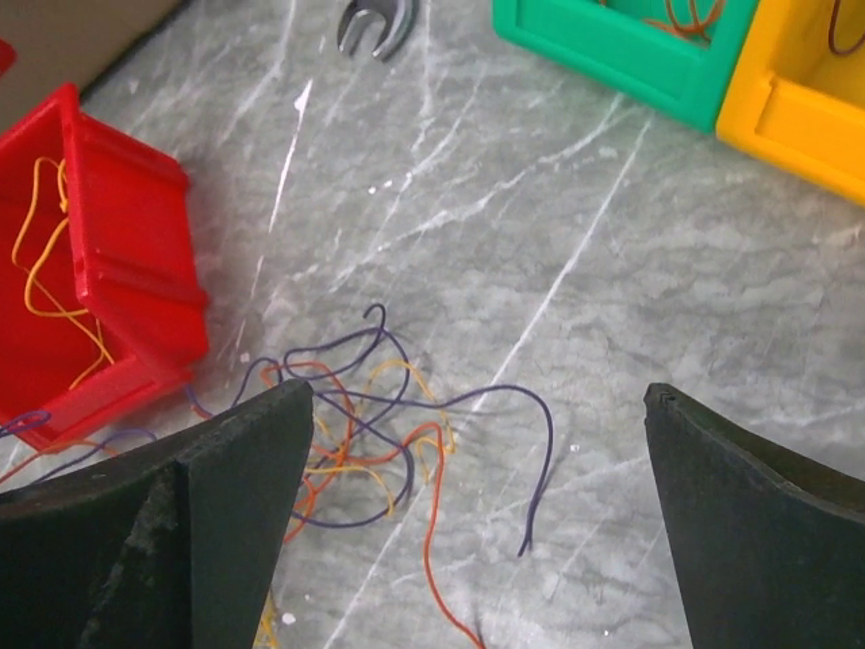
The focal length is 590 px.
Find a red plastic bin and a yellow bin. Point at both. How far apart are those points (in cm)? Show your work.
Red plastic bin: pixel (119, 271), depth ≈ 30.5 cm
Yellow bin: pixel (856, 118), depth ≈ 19.1 cm
Difference in the image plane ≈ 31.9 cm
Depth difference = 30.5 - 19.1 = 11.4 cm
Straight-line distance = sqrt(difference in the image plane^2 + depth difference^2) = sqrt(31.9^2 + 11.4^2) = 33.9 cm
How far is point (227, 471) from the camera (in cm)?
10.3
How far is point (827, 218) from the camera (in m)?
0.231
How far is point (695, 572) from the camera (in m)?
0.111
